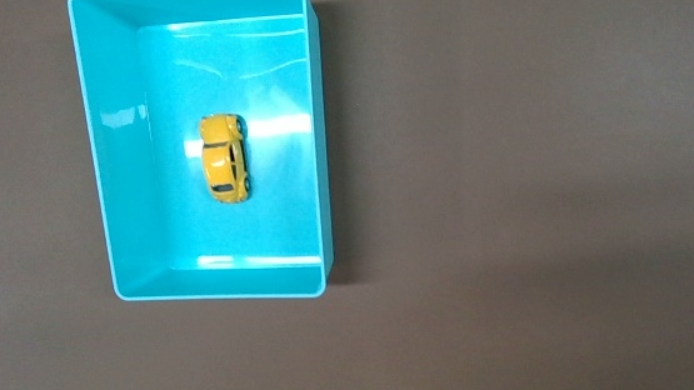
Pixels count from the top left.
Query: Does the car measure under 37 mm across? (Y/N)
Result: N
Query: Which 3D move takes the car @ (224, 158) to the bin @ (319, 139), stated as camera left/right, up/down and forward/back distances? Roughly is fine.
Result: Right by 114 mm, up by 13 mm and back by 33 mm
